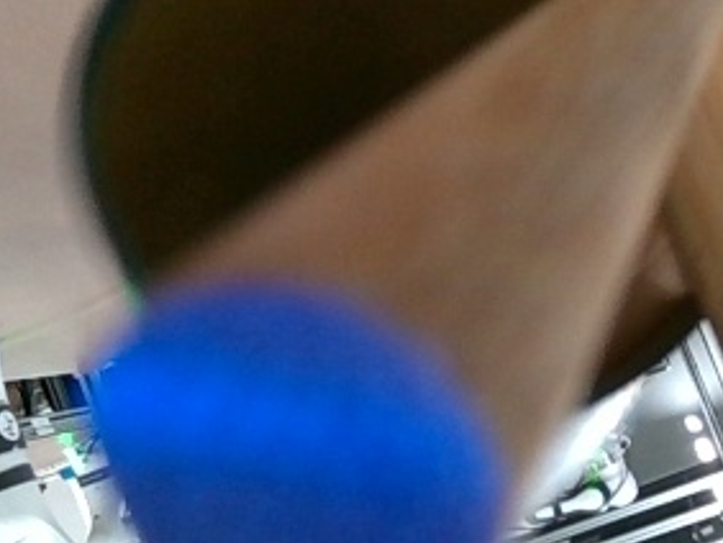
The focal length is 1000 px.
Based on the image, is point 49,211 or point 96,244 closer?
point 49,211

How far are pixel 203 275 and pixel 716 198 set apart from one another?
4.6 centimetres

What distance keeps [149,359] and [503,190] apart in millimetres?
27

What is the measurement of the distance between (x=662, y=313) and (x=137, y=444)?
0.061 metres

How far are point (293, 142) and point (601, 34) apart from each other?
72 mm

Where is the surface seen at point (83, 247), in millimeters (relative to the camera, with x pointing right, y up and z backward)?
(-272, 22, -1012)

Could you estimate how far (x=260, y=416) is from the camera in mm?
69

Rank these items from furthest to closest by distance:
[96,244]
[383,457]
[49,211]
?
[96,244]
[49,211]
[383,457]

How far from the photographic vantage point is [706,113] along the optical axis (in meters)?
0.087

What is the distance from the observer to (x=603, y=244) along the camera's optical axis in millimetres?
72

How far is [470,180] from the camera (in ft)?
0.232

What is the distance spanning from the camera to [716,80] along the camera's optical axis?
8.5cm

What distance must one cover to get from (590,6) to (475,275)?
0.080 ft

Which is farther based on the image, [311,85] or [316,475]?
[311,85]

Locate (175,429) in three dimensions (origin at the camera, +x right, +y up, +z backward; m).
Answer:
(-0.013, -0.011, -0.070)

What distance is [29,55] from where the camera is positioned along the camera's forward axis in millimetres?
575

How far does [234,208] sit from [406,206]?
7.5 cm

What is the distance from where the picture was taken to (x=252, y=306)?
7.0 centimetres

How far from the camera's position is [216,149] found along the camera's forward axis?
0.141m

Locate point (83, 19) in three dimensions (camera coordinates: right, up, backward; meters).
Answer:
(-0.147, 0.134, -0.557)

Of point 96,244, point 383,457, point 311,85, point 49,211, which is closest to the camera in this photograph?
point 383,457

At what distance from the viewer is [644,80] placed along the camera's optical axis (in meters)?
0.075
